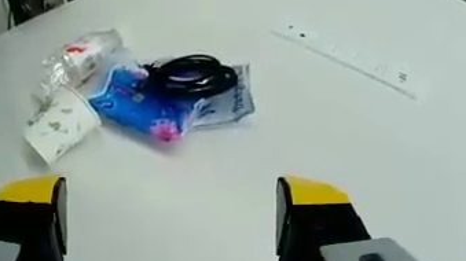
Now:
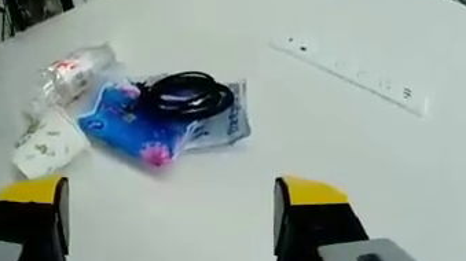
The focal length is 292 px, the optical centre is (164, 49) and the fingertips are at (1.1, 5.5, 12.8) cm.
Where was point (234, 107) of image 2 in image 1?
[238, 87]
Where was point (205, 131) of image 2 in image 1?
[212, 109]
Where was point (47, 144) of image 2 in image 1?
[60, 122]
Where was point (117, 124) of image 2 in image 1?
[127, 103]
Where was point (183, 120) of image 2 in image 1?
[190, 98]
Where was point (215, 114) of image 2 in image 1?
[220, 93]
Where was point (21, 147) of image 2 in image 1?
[34, 125]
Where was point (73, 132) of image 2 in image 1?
[85, 110]
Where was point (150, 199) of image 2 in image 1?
[158, 177]
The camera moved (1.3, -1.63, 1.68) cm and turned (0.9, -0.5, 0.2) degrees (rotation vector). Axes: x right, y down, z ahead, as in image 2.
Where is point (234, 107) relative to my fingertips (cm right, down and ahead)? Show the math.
Same point in image 1: (238, 87)
Lens distortion: too large to triangulate
Estimated depth ≈ 34.0 cm
Right of the camera ≈ 8.3 cm
Down from the camera ≈ 7.1 cm
From the fingertips = (right, down, depth) − fingertips = (8.3, 7.1, 34.0) − (1.1, 5.5, 12.8) = (7.2, 1.6, 21.2) cm
Between the fingers? no
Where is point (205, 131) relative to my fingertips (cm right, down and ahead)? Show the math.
Same point in image 1: (212, 109)
Lens distortion: too large to triangulate
Estimated depth ≈ 33.2 cm
Right of the camera ≈ 4.8 cm
Down from the camera ≈ 9.7 cm
From the fingertips = (right, down, depth) − fingertips = (4.8, 9.7, 33.2) − (1.1, 5.5, 12.8) = (3.7, 4.2, 20.4) cm
Between the fingers? no
